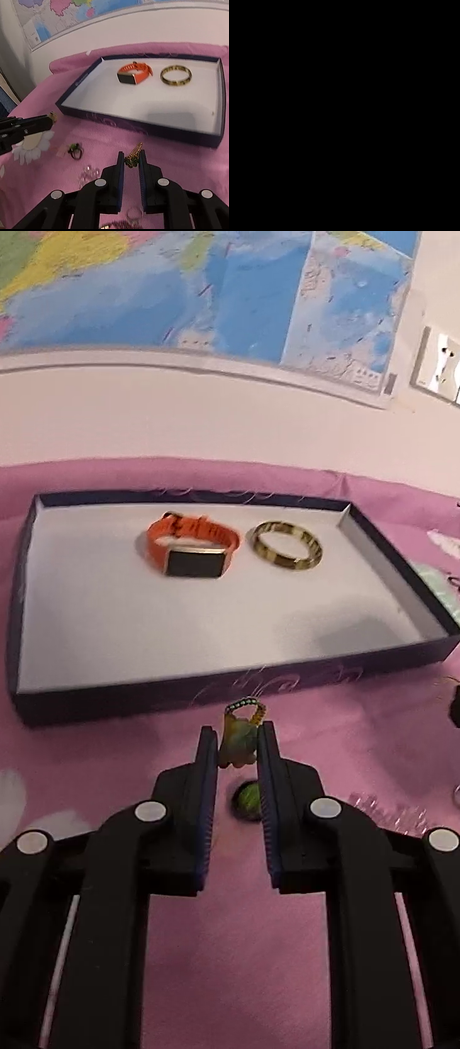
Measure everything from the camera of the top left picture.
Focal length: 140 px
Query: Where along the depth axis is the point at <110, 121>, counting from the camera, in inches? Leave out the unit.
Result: 8.3
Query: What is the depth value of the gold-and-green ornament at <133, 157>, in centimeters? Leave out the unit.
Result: 12.3
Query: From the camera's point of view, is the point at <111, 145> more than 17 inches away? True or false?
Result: false
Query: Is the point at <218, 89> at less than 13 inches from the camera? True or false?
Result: true
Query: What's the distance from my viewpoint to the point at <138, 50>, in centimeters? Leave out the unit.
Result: 35.8
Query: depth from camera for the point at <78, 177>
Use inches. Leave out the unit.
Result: 6.9
